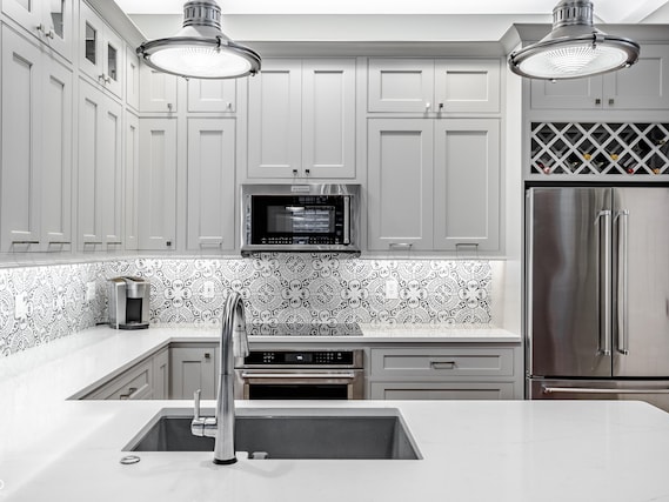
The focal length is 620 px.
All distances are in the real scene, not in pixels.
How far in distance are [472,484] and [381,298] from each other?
2944mm

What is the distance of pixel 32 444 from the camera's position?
4.85 ft

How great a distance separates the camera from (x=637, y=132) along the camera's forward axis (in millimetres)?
3613

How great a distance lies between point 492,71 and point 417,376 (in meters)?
1.94

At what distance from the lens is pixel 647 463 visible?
134 cm

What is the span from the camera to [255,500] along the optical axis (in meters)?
1.14

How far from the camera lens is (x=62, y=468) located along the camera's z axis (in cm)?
131

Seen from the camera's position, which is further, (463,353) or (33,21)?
(463,353)

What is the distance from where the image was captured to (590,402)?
1.91m

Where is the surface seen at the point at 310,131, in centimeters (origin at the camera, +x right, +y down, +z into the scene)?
(-15, -75, 386)

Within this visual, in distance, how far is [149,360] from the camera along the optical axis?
10.3ft

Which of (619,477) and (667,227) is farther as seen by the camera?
(667,227)

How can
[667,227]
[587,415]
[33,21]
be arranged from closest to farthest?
[587,415]
[33,21]
[667,227]

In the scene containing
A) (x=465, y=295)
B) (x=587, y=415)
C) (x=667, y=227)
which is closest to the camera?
(x=587, y=415)

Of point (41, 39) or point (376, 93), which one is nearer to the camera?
point (41, 39)

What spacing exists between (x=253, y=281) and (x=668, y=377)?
2.57 m

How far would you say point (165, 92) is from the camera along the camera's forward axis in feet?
12.8

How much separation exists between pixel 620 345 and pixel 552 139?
1.24 m

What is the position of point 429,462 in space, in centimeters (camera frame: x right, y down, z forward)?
(21, 46, 134)

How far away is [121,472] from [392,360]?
241 cm

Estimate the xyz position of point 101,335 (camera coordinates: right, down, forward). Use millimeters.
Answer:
(-1281, 466, 3435)

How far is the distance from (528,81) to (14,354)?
305 centimetres

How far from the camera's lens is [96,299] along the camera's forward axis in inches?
149
